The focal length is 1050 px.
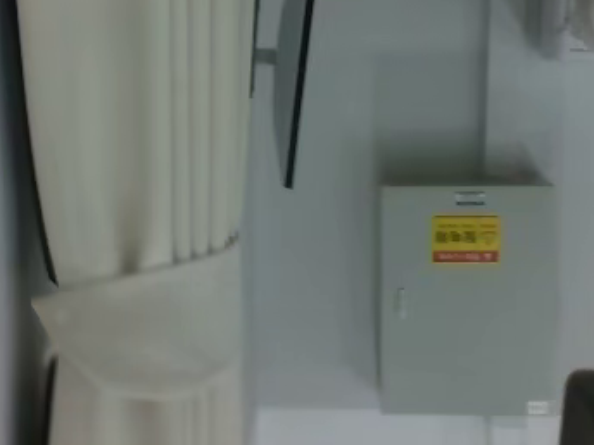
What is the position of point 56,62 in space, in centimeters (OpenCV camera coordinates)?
(-17.8, -11.8, 76.7)

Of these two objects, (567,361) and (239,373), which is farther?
(567,361)

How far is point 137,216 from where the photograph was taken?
820mm

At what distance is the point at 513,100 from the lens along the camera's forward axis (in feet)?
11.399

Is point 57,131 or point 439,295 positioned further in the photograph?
point 439,295

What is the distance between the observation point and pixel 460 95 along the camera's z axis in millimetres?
3494

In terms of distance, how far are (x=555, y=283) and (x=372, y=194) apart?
0.669 metres

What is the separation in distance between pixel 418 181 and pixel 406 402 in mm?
757

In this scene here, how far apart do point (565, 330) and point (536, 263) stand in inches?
9.71

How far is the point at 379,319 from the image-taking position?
11.872 ft

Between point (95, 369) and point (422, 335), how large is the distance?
2836mm

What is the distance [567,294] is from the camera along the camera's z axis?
139.38 inches

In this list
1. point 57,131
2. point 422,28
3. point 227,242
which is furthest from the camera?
point 422,28

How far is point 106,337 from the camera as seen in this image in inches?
32.86

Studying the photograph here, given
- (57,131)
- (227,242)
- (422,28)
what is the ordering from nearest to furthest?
(57,131)
(227,242)
(422,28)

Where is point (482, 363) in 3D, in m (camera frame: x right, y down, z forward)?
(0.622, 0.471, 3.588)

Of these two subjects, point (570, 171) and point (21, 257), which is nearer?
point (21, 257)

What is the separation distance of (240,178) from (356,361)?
9.214 ft

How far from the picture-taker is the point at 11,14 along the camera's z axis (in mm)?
787

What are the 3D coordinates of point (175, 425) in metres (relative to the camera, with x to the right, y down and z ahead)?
(-0.101, 0.167, 0.878)

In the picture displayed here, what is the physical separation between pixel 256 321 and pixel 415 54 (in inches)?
42.30

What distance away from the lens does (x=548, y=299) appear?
3534 mm

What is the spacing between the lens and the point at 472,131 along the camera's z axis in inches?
138.16
